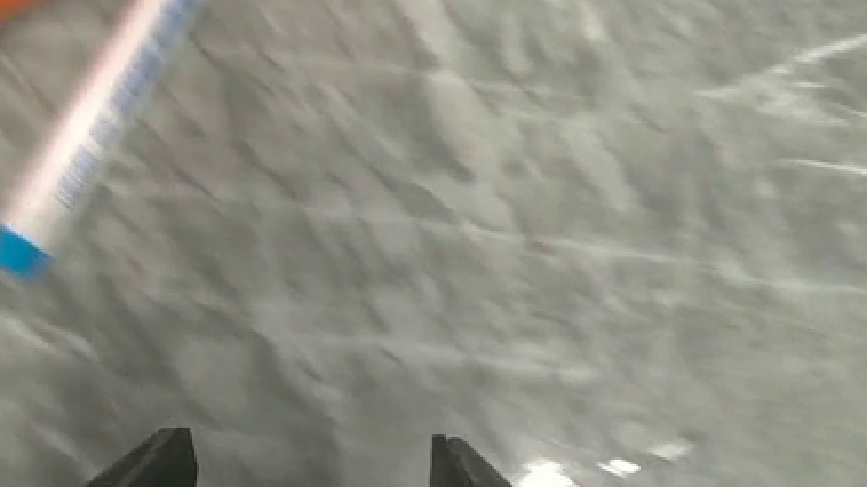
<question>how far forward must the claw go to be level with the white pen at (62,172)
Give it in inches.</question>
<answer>That'd be 2.6 inches.</answer>
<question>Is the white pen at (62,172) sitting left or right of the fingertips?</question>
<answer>Hmm, left.</answer>
